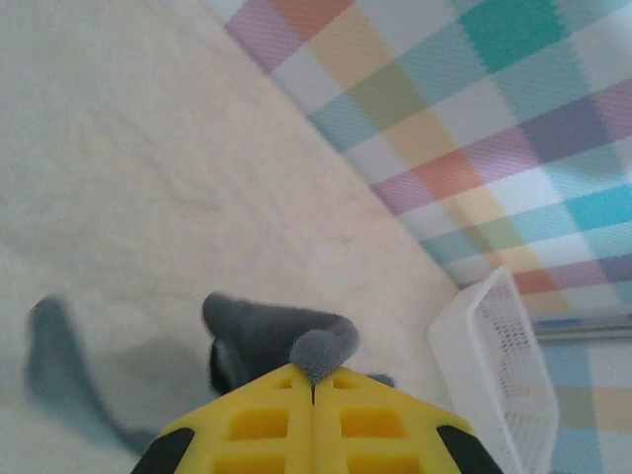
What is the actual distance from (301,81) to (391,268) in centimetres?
34.2

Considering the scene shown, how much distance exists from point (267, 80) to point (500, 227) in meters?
0.483

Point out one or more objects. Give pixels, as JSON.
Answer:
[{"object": "basket", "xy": [494, 375]}, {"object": "t-shirt", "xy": [321, 351]}]

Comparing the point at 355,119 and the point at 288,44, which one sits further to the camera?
the point at 355,119

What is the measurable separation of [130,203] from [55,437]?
209 millimetres

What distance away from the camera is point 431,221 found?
0.741 metres

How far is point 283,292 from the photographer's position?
1.630 feet

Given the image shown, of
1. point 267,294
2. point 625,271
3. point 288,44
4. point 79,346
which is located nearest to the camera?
point 79,346

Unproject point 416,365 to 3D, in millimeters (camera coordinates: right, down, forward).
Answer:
(182, 220, 665)

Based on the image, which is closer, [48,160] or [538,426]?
[48,160]

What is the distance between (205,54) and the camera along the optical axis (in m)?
0.499

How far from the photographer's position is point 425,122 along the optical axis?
22.70 inches

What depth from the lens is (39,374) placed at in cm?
30.1

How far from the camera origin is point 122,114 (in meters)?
0.401

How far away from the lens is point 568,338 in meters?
0.902

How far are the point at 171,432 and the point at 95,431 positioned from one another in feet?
1.065

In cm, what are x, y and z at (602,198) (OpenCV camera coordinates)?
(45.5, -6.1, 59.7)

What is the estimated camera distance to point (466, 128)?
56.6cm
